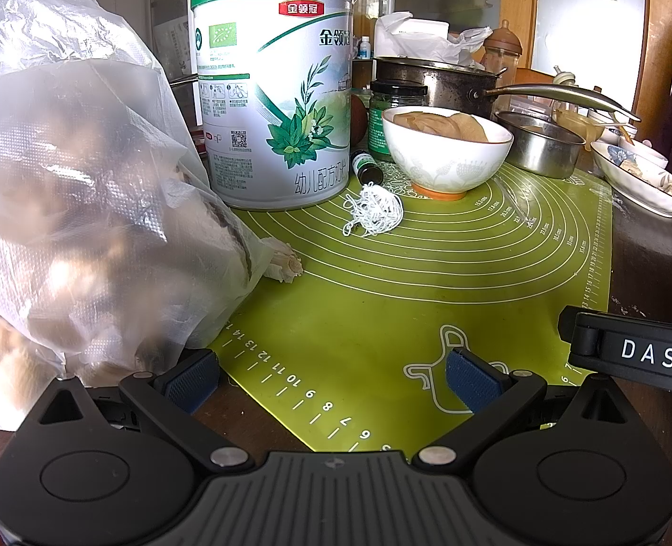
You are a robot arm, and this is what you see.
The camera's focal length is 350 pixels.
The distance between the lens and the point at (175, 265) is 6.2 in.
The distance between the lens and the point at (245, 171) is 11.5 in.
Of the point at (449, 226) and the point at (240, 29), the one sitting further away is the point at (449, 226).
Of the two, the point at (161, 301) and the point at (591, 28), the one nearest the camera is the point at (161, 301).
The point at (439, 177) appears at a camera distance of 12.2 in.
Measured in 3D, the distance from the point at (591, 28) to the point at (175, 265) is 37.6 in.
